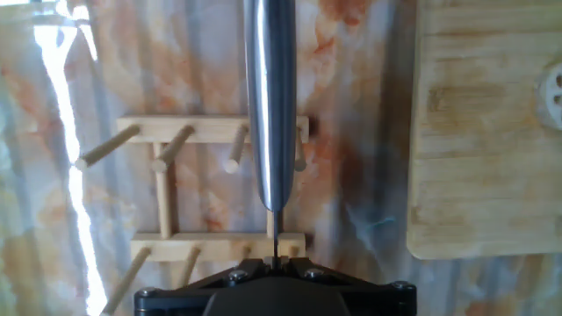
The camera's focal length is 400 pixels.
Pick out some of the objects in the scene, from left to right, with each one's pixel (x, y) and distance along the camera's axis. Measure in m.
- wooden peg rack: [167, 134]; 0.329 m
- wooden cutting board: [486, 175]; 0.344 m

